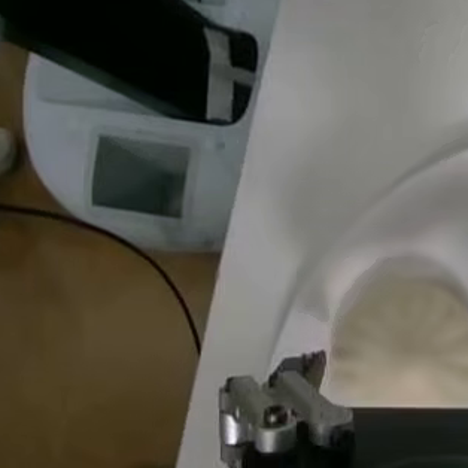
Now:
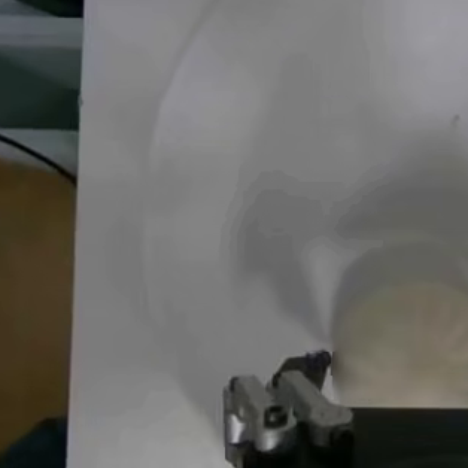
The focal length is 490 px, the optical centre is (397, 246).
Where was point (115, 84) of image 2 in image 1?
[250, 259]
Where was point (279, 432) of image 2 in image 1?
on the gripper
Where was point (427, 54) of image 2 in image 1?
out of view
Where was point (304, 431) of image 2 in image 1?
on the gripper
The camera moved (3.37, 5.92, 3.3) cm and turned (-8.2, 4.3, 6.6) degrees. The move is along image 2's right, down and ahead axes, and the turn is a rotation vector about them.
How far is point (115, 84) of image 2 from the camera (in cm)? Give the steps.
Match in image 1: (250, 259)
Lens distortion: small
Corrected for the turn = (250, 259) rotated by (8.2, -4.3, -6.6) degrees = (207, 208)
Parallax in y = 208 - 84 = 124 px
Pixels from centre = 208 - 246 = -38 px
Depth = (focal length × move down - pixels from centre × move ahead) / parallax = (490 × 5.92 - (-38) × 3.3) / 124 = (2900.8 - (-125.4)) / 124 = 3026.2 / 124 = 24.4 cm
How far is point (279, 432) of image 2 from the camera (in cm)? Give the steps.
Match in image 1: it moves with the camera, so can't triangulate
Depth ≈ 14.5 cm
